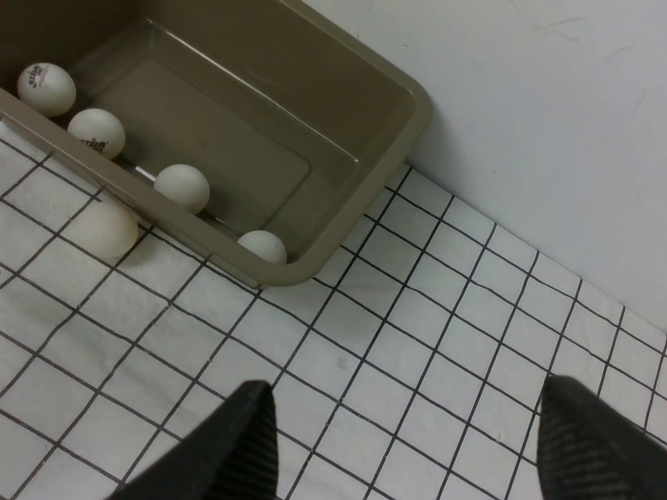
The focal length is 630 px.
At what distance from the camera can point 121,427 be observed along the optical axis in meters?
0.432

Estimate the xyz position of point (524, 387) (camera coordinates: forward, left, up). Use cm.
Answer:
(52.2, -16.1, -11.7)

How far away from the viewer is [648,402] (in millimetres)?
545

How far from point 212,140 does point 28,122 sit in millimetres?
162

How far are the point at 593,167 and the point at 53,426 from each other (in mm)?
436

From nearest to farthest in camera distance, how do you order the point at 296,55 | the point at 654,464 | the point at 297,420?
the point at 654,464 → the point at 297,420 → the point at 296,55

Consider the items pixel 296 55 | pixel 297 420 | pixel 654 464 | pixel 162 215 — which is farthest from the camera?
pixel 296 55

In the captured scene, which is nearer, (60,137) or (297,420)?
(60,137)

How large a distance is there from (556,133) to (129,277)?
1.139ft

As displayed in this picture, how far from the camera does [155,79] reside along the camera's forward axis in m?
0.566

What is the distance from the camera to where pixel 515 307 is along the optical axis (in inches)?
21.96

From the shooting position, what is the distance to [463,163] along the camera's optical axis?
1.866 feet

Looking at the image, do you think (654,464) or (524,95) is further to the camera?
(524,95)

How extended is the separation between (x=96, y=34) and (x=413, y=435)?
0.419 meters

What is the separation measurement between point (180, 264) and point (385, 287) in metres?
0.166

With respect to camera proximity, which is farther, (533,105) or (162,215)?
(533,105)

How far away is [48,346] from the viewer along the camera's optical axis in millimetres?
446

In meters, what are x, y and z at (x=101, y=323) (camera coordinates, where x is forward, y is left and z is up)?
(0.462, 0.162, -0.052)

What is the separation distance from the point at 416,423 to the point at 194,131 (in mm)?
305

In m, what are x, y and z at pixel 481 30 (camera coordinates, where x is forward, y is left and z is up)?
(0.466, -0.110, 0.163)

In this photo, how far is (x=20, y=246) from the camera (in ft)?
1.552

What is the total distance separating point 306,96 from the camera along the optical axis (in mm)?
571

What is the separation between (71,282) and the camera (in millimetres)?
470
